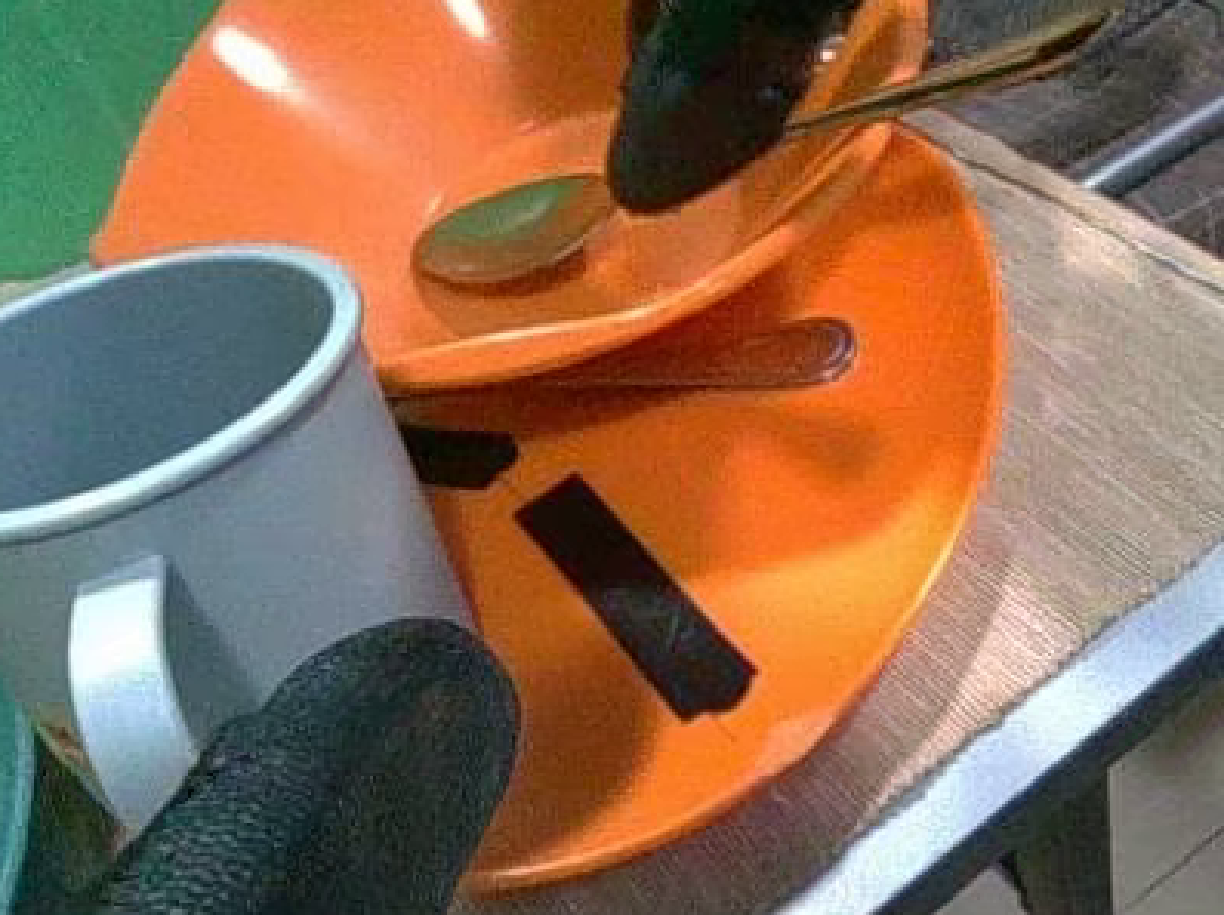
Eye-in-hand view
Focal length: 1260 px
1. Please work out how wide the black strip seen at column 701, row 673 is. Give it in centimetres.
Around 1.6 centimetres.
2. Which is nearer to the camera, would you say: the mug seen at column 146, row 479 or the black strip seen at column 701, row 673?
The mug.
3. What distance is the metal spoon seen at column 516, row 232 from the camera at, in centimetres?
Around 32.0 centimetres.
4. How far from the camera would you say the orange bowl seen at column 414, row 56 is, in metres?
Around 0.336 metres.
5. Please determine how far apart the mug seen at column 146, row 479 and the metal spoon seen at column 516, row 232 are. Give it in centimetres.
Around 17.1 centimetres.
